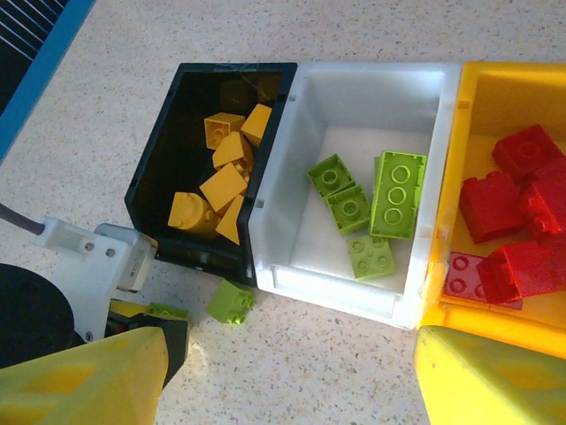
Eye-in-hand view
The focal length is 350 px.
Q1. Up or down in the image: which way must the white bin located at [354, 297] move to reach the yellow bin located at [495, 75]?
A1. Up.

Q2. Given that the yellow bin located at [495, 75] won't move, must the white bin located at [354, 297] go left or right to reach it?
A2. Right.

